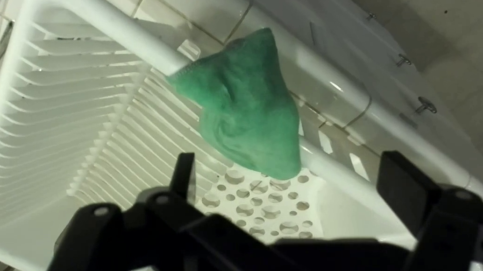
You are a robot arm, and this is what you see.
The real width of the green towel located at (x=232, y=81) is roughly 71 millimeters.
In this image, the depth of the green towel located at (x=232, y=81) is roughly 228 millimeters.
